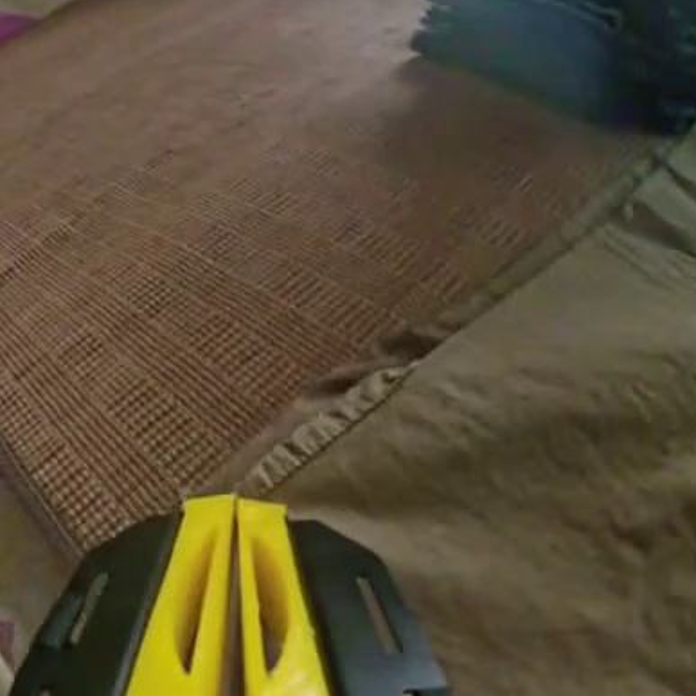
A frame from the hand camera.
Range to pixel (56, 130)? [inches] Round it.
About 23in
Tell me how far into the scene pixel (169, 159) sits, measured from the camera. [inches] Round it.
About 18in
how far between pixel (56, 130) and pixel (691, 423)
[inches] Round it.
About 28in
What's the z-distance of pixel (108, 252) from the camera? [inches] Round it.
About 15in
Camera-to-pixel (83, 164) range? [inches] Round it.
About 19in
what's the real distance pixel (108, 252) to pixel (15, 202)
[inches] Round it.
About 8in
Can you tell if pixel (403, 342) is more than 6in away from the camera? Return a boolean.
True
